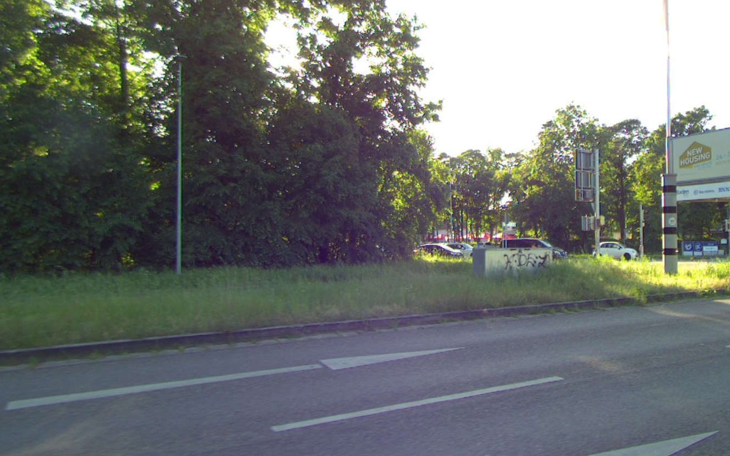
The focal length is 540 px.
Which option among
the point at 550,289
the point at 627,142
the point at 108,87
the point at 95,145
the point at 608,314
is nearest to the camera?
the point at 608,314

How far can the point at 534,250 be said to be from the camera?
13.5 metres

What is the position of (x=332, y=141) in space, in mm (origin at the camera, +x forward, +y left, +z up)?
(26891, 1508, 4085)

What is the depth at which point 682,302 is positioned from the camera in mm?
10414

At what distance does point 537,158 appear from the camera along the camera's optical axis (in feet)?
206

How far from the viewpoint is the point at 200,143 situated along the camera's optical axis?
25886 mm

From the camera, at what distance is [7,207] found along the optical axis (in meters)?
20.5

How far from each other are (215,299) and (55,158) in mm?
15359

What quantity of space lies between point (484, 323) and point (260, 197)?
20.5 m

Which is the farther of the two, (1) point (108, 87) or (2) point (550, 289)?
(1) point (108, 87)

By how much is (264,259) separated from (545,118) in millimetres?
51988

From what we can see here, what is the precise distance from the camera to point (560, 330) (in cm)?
774

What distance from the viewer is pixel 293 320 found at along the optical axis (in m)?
8.16

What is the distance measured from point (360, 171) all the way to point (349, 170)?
0.56 m

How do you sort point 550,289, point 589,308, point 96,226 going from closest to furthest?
point 589,308 < point 550,289 < point 96,226

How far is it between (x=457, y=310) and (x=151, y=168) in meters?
23.4

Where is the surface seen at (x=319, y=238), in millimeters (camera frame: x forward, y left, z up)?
(26758, 2154, -470)

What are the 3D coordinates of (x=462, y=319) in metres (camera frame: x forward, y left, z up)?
(8.79, -1.62, -1.46)

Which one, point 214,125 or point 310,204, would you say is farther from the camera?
point 310,204

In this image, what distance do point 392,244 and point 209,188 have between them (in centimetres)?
1058

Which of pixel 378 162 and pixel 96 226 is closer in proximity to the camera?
pixel 96 226

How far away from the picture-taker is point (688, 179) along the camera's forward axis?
655 inches

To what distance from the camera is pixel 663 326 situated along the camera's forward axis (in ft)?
26.1
